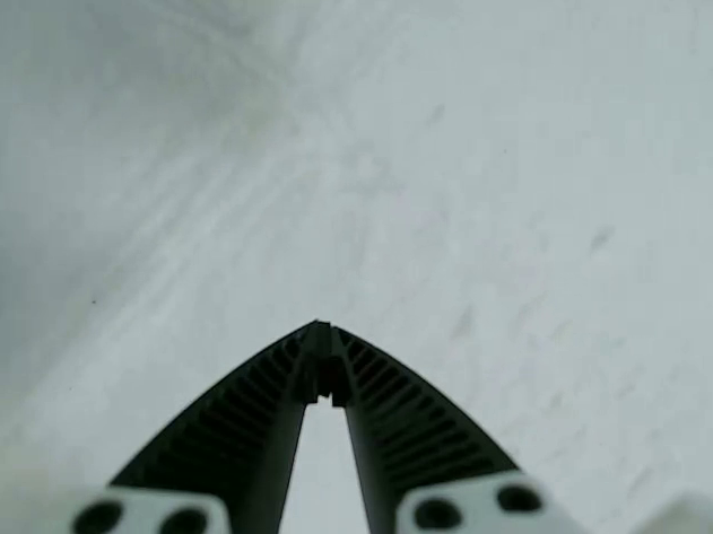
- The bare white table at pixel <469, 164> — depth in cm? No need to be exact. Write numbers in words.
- nineteen centimetres
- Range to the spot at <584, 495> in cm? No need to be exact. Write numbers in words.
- twenty-three centimetres
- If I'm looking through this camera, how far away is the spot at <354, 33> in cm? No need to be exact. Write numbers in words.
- eighteen centimetres
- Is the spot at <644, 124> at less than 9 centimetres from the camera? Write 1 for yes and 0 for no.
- 0
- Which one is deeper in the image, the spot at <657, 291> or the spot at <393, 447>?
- the spot at <657, 291>
